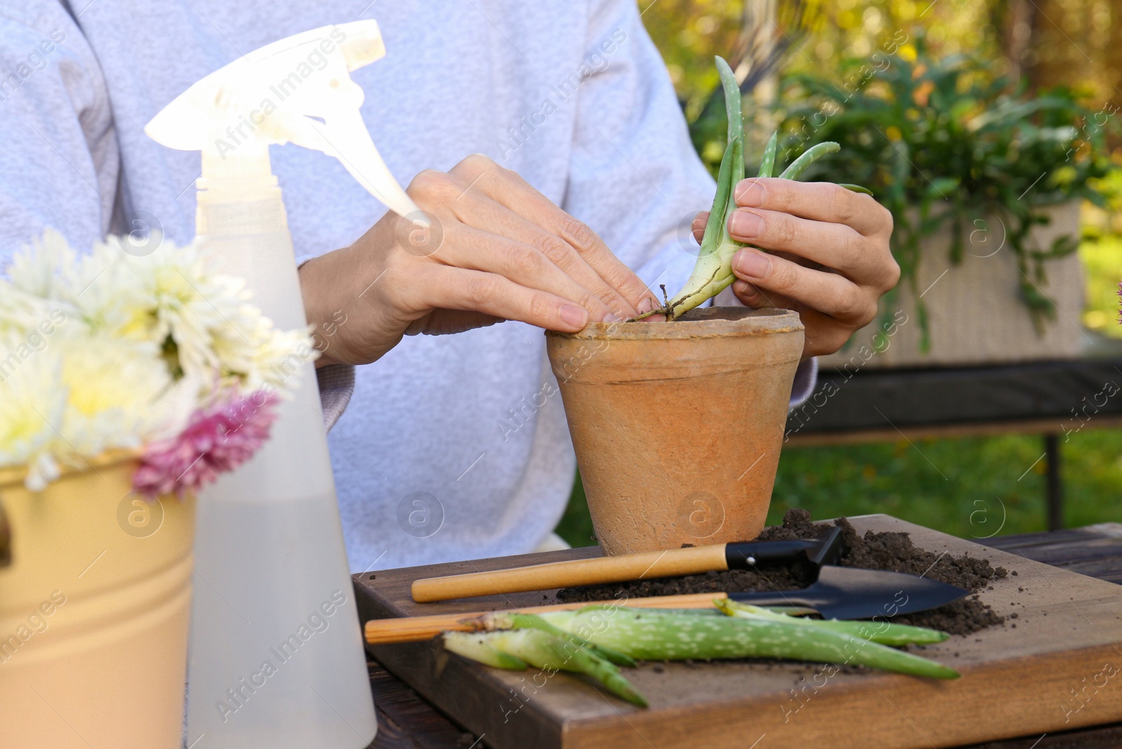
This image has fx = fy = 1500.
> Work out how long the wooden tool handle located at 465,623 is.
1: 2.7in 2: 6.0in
2
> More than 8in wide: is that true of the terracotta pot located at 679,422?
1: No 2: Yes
1
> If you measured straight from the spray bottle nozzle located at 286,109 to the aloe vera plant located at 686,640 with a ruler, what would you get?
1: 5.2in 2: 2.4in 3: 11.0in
3
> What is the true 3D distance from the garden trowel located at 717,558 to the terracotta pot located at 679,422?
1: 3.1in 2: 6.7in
1
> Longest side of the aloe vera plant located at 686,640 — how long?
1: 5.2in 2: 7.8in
2
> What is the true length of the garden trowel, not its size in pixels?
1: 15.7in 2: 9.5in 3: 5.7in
2
